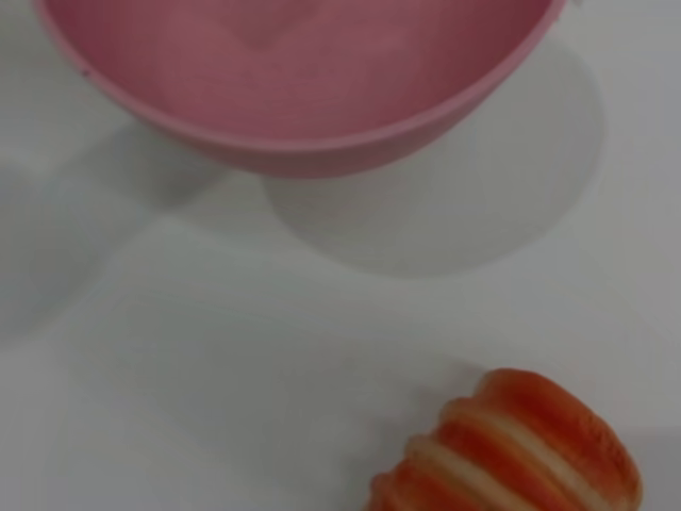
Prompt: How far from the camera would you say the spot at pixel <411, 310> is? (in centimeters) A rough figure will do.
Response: about 23 cm

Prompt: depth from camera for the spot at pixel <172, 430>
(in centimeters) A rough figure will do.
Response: about 21 cm

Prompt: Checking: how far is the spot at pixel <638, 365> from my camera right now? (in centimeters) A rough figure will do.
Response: about 21 cm

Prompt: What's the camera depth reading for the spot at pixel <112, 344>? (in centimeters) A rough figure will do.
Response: about 23 cm

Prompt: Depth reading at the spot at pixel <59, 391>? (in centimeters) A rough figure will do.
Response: about 22 cm

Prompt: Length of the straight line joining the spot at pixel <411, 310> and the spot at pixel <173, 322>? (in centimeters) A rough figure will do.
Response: about 9 cm

